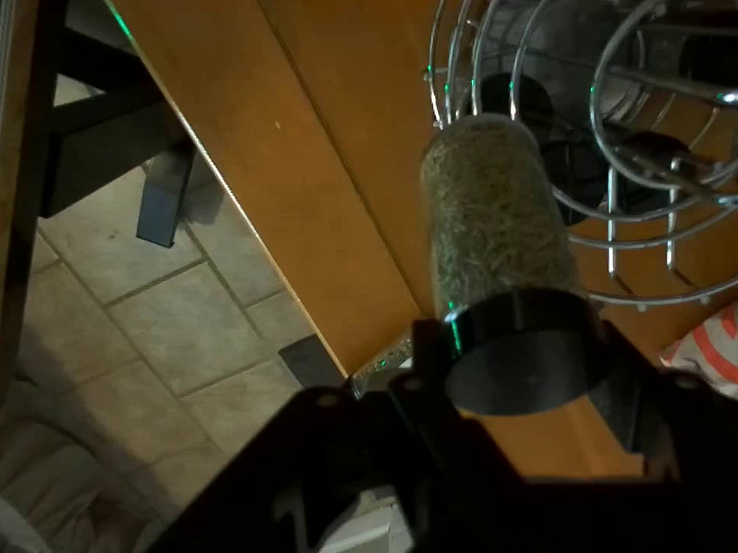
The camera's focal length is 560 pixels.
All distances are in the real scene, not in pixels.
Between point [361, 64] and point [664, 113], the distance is 7.9 inches.
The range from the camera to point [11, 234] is 23.2 inches.
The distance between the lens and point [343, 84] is 14.7 inches.
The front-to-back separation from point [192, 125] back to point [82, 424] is 52.1 inches.
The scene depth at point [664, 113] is 14.2 inches.
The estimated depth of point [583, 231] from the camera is 16.0 inches.
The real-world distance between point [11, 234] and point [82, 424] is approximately 51.5 inches.
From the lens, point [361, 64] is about 14.4 inches away.
